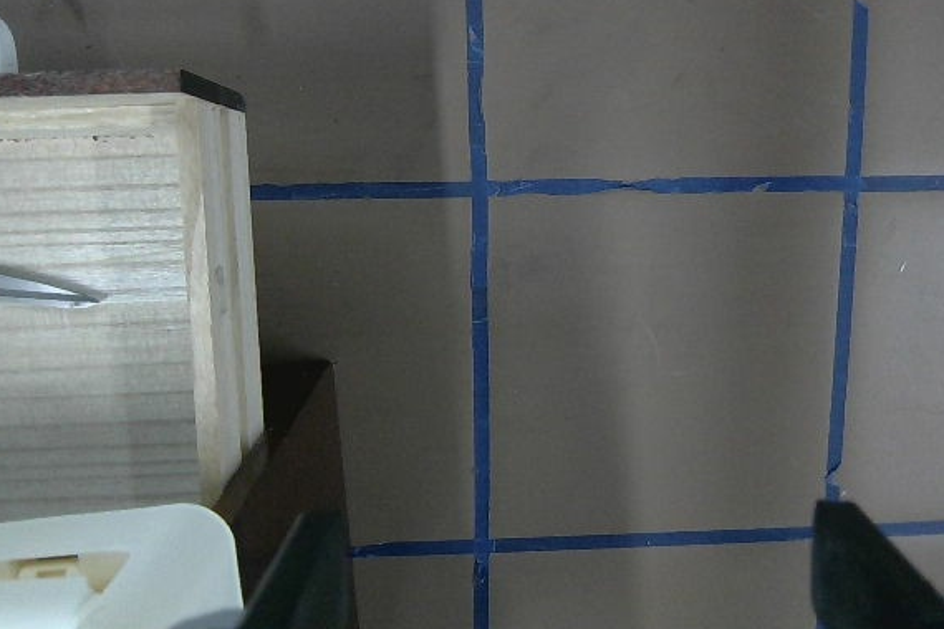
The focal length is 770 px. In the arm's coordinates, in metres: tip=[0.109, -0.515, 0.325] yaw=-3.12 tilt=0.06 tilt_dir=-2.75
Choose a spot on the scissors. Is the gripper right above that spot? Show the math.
Scissors: pixel (5, 287)
Where the gripper would land: (507, 290)
Error right in the image ≈ -0.236 m
Error up in the image ≈ 0.027 m
Image right, in the arm's axes = (cos(yaw), sin(yaw)) = (cos(-3.12), sin(-3.12)) = (-1.000, -0.022)
Image up, in the arm's axes = (-sin(yaw), cos(yaw)) = (0.022, -1.000)
Move = error right × image right + error up × image up = -0.236 × (-1.000, -0.022) + 0.027 × (0.022, -1.000) = (0.237, -0.022) m
New position = tip + move = (0.109, -0.515) + (0.237, -0.022) = (0.346, -0.537) m
Distance to move = √(0.237² + (-0.022)²) = 0.238 m
Lined up (within 0.02 m)? 0.238 ≥ 0.02, so no
